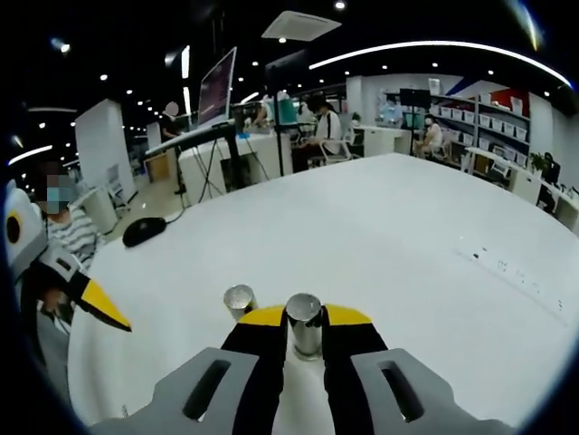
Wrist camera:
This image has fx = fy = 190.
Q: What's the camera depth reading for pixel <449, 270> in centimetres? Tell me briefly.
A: Depth: 17.7 centimeters.
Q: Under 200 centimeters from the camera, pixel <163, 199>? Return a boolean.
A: False
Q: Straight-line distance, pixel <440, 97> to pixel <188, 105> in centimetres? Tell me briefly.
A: Looks like 669.4 centimeters.
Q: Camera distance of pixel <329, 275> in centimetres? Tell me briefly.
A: Looks like 20.2 centimeters.
